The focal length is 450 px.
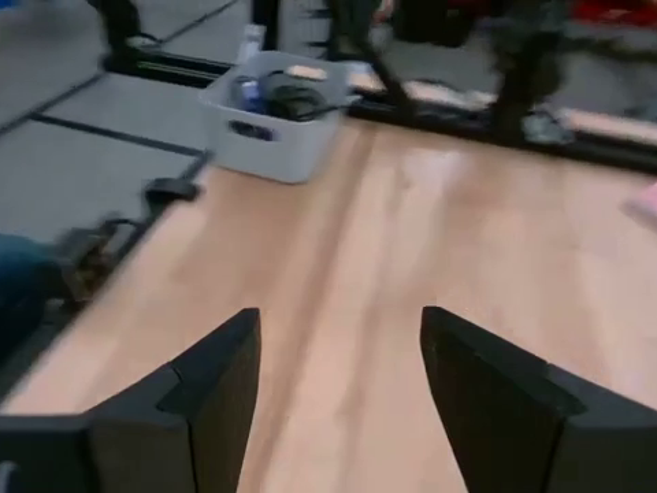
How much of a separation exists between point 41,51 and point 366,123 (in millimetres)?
3077

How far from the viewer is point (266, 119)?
46.0 centimetres

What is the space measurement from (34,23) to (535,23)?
378.2 centimetres

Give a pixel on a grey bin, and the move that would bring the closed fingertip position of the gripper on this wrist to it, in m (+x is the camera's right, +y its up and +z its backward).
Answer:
(273, 122), offset (-0.061, 0.148, -0.351)

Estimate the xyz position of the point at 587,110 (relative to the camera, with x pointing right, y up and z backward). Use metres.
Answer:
(1.674, 0.883, -2.983)

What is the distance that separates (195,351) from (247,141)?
0.435 meters

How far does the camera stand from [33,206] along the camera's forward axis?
161.7cm

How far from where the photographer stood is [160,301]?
0.362 meters

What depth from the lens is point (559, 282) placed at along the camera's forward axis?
0.440 m

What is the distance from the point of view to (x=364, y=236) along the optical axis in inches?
18.07

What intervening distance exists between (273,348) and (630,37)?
186.28 inches

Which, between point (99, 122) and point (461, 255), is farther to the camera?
point (99, 122)

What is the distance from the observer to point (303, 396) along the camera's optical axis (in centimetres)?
31.5

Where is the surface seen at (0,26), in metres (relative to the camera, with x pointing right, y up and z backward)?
(-2.363, 1.587, -2.993)

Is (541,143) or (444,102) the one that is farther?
(444,102)

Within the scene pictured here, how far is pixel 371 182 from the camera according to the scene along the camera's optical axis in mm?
535

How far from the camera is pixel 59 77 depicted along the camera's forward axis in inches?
98.44

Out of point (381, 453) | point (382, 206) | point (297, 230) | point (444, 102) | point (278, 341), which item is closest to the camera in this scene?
point (381, 453)
